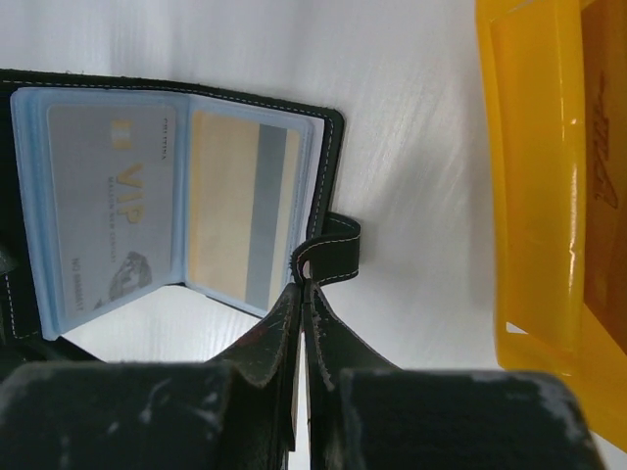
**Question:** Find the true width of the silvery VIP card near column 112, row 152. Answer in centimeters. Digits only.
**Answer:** 5.0

